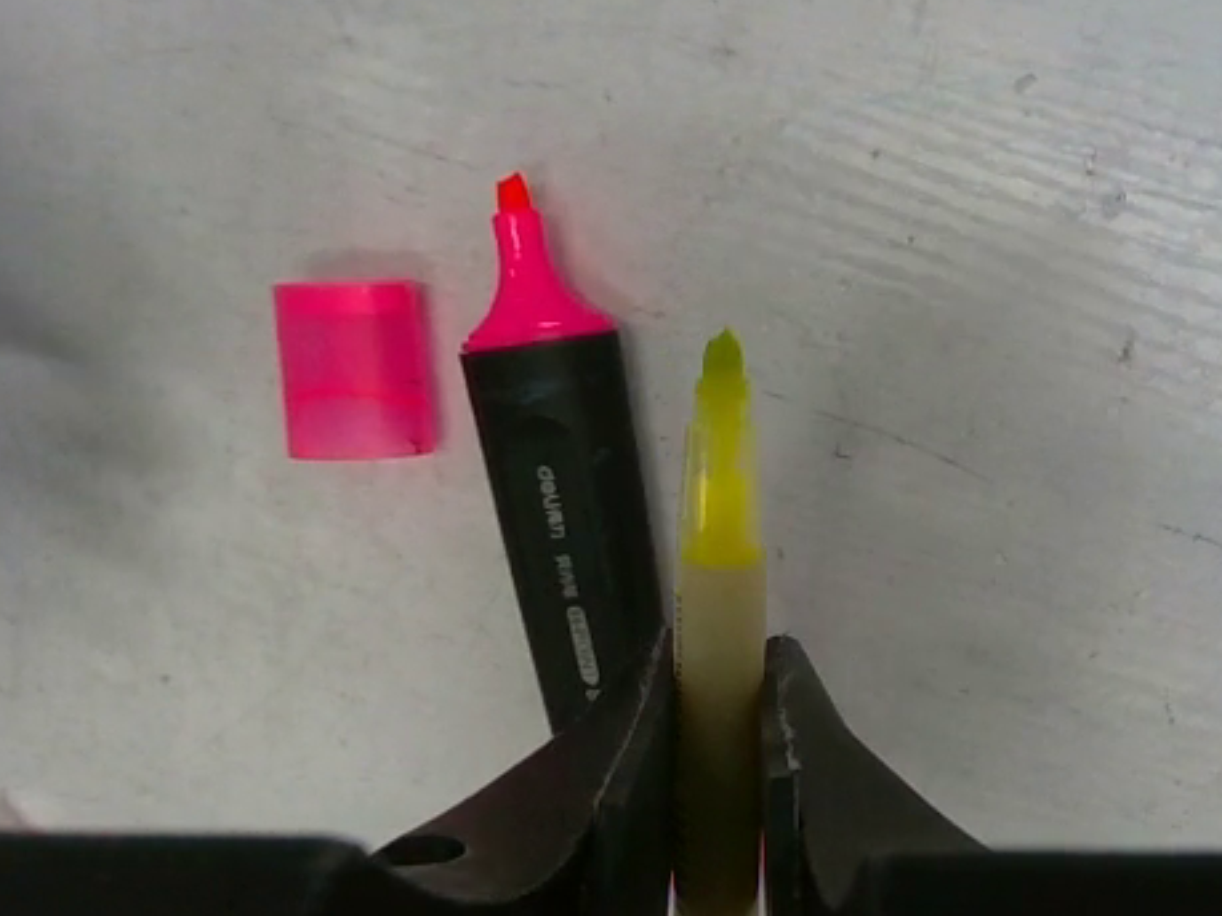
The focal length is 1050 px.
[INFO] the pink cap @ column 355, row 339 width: 0.025 metres.
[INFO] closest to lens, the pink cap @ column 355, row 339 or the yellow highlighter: The yellow highlighter.
